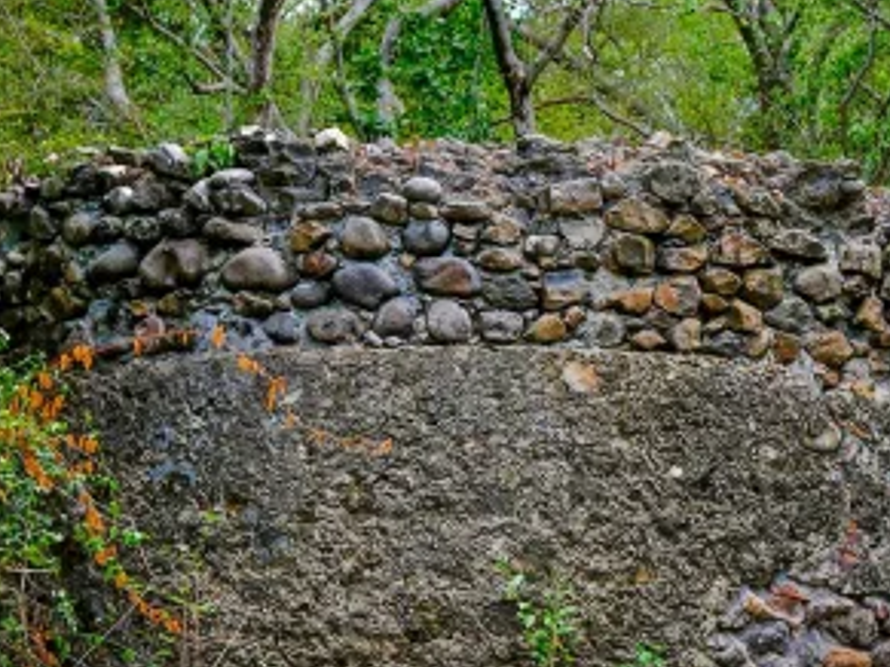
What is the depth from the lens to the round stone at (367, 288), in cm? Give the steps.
Opposite edges: (331, 285), (404, 285)
Physical span across the view ≈ 28.8 cm
Apparent span = 404 − 331 = 73 px
Focal length ≈ 2070 px
Depth = focal length × physical span ÷ apparent span = 2070 × 28.8 ÷ 73 = 816.7 cm
